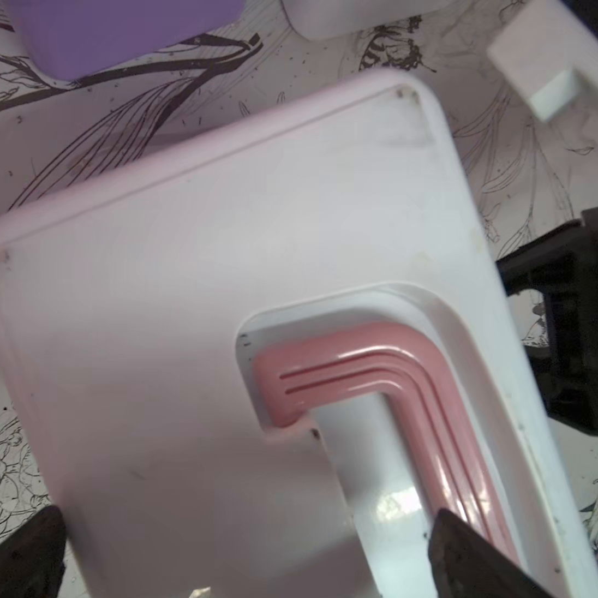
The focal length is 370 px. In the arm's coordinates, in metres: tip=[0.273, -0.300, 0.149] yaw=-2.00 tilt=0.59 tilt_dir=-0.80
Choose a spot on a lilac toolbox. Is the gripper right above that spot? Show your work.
Lilac toolbox: at (79, 37)
Spot straight below the gripper: (253, 529)
Error right in the picture ≈ -0.069 m
Error up in the picture ≈ 0.198 m
Picture right, in the arm's axes = (cos(yaw), sin(yaw)) = (cos(-2.00), sin(-2.00)) = (-0.416, -0.909)
Picture up, in the arm's axes = (-sin(yaw), cos(yaw)) = (0.909, -0.416)
Move = error right · picture right + error up · picture up = -0.069 · (-0.416, -0.909) + 0.198 · (0.909, -0.416) = (0.209, -0.020) m
Goal = tip + move = (0.273, -0.300) + (0.209, -0.020) = (0.482, -0.320) m
Distance to move = √(0.209² + (-0.020)²) = 0.210 m
Lined up (within 0.02 m)? 0.210 ≥ 0.02, so no
